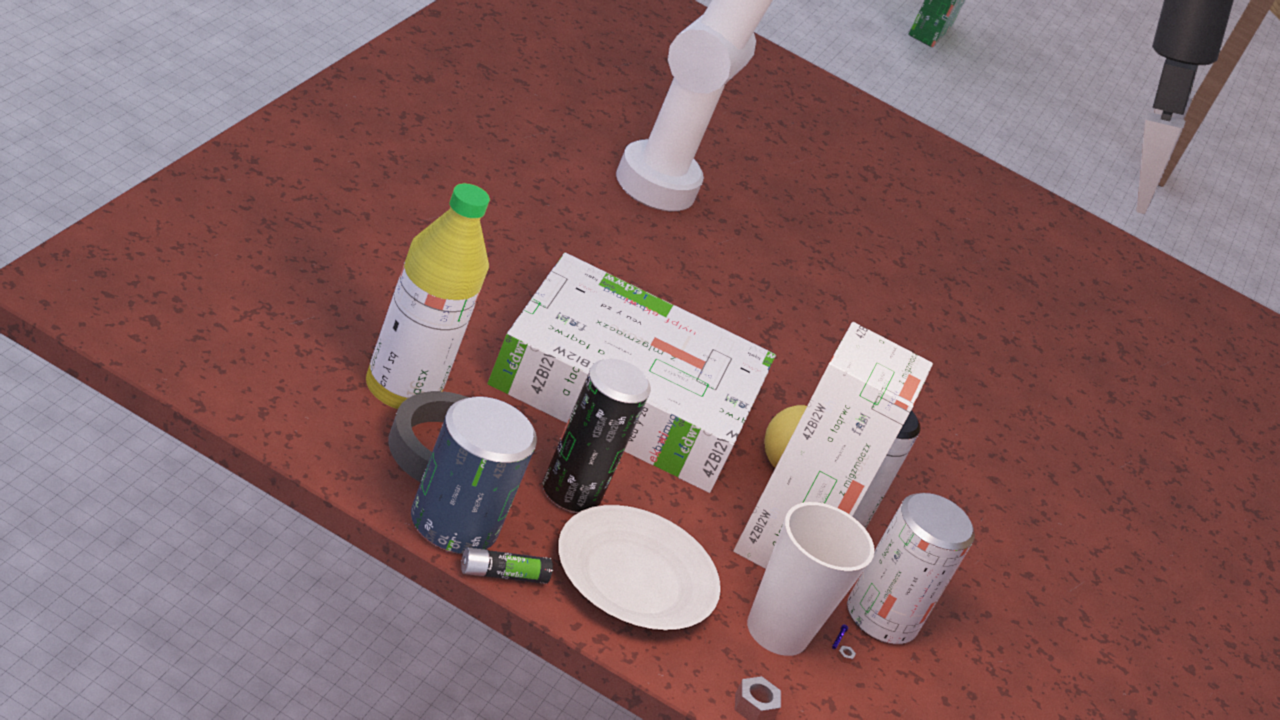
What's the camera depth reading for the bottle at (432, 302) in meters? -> 1.66 metres or so.
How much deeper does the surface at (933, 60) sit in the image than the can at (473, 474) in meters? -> The surface at (933, 60) is 2.69 metres farther back.
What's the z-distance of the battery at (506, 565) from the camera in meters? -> Depth: 1.59 metres.
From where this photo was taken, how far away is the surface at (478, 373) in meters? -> 1.80 metres.
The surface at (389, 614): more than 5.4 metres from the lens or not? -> No.
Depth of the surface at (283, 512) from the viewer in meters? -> The surface at (283, 512) sits about 2.51 metres away.
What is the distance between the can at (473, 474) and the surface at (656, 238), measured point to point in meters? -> 0.59 metres or so.
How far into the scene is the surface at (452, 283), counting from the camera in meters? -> I'd say 1.65 metres.
